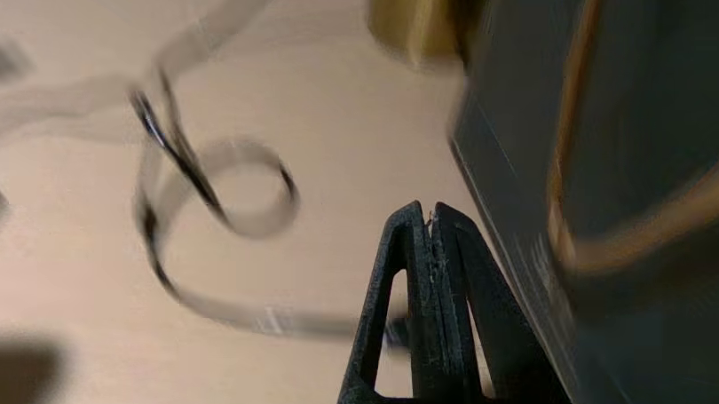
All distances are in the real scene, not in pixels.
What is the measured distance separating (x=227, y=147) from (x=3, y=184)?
14.4cm

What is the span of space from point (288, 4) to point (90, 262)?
31.9cm

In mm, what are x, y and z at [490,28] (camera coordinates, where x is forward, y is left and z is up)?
(351, -79, 104)

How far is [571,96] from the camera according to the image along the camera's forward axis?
0.240 metres

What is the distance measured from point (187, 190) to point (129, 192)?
3.7cm

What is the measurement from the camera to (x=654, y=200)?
22.3 cm

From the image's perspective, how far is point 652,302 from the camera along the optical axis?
232 mm

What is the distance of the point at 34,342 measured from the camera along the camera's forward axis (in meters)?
0.309

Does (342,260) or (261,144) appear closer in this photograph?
(342,260)

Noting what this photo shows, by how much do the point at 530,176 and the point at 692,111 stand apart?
12.7 cm

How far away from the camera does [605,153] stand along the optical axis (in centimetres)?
24.8

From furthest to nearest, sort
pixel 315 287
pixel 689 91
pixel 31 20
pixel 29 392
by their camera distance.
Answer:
pixel 31 20 → pixel 315 287 → pixel 29 392 → pixel 689 91

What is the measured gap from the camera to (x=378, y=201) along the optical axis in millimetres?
398

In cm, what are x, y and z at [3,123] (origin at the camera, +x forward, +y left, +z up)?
(41.9, 25.2, 5.5)

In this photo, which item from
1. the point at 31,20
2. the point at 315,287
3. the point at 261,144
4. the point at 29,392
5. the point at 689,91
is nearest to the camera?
the point at 689,91

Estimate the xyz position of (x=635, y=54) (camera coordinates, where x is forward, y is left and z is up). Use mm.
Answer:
(225, -108, 58)

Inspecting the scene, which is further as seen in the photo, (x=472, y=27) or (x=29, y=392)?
(x=472, y=27)

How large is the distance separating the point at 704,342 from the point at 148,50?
1.479 ft

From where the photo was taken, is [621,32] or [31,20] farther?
[31,20]

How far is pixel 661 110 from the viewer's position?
21.5 centimetres

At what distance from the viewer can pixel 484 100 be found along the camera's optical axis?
37.1cm

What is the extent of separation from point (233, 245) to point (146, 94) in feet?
0.538

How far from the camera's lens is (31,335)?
312 mm
